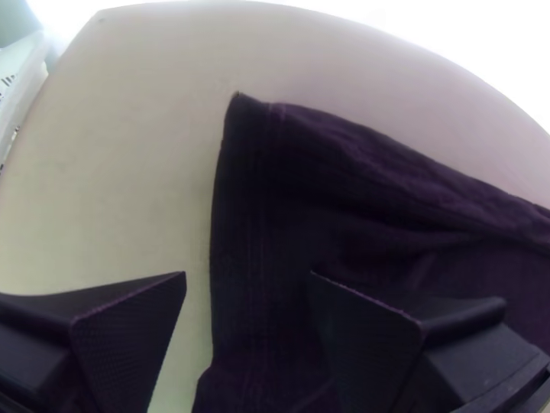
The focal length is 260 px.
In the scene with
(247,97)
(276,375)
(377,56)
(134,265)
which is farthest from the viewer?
(377,56)

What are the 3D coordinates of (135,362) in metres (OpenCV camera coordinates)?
(-0.041, 0.047, 0.061)

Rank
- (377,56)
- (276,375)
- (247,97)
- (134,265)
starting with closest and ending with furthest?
1. (276,375)
2. (134,265)
3. (247,97)
4. (377,56)

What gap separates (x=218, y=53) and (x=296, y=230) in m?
0.142

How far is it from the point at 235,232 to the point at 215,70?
117mm

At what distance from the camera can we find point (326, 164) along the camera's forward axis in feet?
0.402

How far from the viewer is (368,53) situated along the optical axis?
0.182 m

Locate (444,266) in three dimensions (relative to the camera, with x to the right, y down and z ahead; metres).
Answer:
(0.096, 0.032, 0.122)

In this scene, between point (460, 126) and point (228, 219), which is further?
point (460, 126)

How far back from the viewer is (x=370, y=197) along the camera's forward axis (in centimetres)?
12.3

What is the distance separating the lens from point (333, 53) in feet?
0.582

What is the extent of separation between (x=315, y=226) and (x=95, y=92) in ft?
0.601

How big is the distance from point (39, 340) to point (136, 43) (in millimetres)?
224

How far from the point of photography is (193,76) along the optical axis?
16.1 centimetres

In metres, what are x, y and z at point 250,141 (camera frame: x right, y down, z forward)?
(-0.012, -0.032, 0.127)

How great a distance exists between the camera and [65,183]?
133 millimetres

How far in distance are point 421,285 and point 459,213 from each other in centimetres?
4.7

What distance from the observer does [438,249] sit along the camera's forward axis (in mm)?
124

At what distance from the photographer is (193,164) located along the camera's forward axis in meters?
0.143

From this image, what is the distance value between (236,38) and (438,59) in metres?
0.197

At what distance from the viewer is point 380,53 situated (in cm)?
18.4

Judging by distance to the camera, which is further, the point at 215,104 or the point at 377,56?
the point at 377,56

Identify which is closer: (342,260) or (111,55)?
(342,260)
